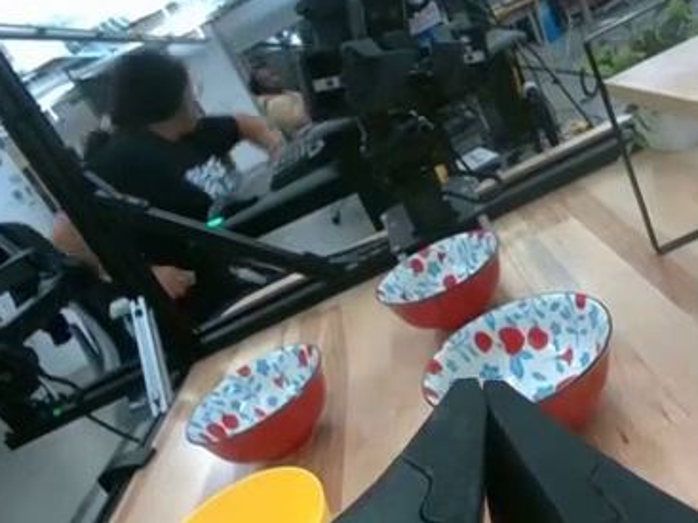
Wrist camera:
- Farther one, the spot at pixel <77, 227> or the floral bowls at pixel <523, 352>?
- the spot at pixel <77, 227>
- Farther one, the spot at pixel <135, 358> or the spot at pixel <143, 442>?
- the spot at pixel <135, 358>
- Farther one, the spot at pixel <404, 40> or the spot at pixel <153, 278>?
- the spot at pixel <153, 278>
